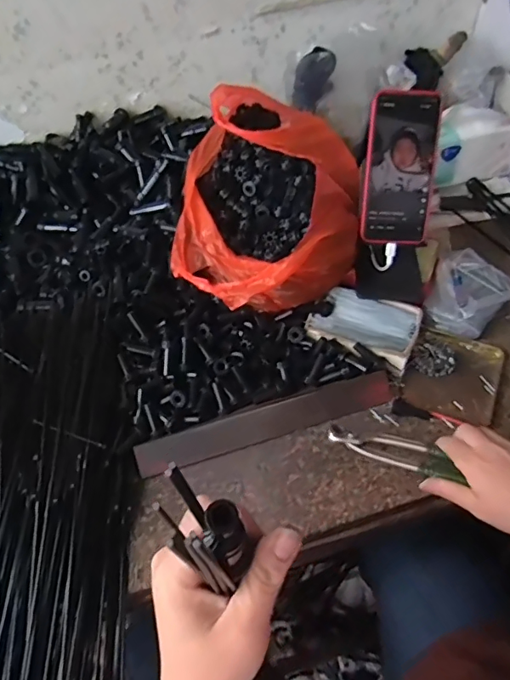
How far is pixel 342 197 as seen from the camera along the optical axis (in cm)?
59.6

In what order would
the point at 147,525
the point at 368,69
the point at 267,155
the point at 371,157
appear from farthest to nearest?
1. the point at 368,69
2. the point at 267,155
3. the point at 371,157
4. the point at 147,525

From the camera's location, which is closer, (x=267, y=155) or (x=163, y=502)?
(x=163, y=502)

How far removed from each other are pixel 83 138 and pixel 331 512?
64.6 cm

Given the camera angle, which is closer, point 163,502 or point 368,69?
point 163,502

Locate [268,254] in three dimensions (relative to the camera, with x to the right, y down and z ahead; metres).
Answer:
(0.016, -0.101, 0.594)

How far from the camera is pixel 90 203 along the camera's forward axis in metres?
0.749

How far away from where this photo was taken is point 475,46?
77.1 cm

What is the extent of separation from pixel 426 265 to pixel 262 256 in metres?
0.219

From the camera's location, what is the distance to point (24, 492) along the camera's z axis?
470 millimetres

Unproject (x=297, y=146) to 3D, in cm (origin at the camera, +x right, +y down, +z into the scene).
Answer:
(5.4, -24.5, 63.7)

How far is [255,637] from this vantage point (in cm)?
24.2

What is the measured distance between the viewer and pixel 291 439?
549 millimetres

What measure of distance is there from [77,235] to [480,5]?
2.465ft

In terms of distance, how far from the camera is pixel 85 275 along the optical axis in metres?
0.643

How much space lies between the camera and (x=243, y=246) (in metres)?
0.606

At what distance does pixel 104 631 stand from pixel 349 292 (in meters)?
0.444

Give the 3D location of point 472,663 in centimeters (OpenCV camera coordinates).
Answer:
(22.9, 34.0, 52.9)

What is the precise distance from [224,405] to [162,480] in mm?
105

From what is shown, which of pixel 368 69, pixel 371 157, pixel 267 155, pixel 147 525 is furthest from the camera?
pixel 368 69

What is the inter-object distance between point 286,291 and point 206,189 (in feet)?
0.569

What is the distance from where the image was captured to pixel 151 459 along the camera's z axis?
52.8cm

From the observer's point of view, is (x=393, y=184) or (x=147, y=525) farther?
(x=393, y=184)
